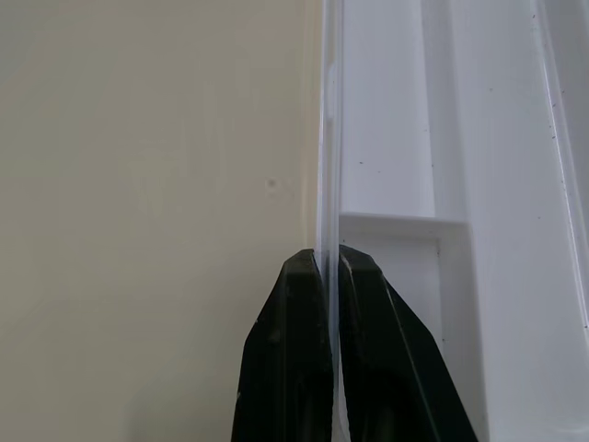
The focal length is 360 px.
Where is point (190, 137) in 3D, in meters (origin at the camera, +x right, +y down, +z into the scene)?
(-0.030, -0.025, 0.110)

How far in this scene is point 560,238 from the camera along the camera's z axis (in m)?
0.113

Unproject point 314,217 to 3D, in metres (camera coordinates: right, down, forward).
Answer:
(0.007, -0.001, 0.104)

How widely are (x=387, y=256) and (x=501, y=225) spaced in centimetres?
3.9

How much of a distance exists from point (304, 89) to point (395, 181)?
0.041 m

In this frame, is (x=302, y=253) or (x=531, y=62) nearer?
(x=302, y=253)

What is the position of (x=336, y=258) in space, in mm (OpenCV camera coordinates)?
(11, 9, 87)

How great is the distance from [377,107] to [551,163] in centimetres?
6.1

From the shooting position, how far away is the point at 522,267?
0.108m

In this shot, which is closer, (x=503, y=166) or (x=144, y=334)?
(x=144, y=334)

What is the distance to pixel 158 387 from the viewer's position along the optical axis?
92mm

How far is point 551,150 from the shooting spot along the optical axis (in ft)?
0.398

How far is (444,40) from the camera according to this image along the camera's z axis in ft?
0.426

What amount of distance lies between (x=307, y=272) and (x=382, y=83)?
7.9 cm

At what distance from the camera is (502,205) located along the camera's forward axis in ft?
0.380

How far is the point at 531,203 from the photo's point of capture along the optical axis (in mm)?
116

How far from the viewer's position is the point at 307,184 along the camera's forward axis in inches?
4.21

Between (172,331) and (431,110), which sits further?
(431,110)

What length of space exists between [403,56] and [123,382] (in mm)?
133

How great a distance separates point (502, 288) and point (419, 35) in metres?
0.090

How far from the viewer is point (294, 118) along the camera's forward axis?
0.111 m
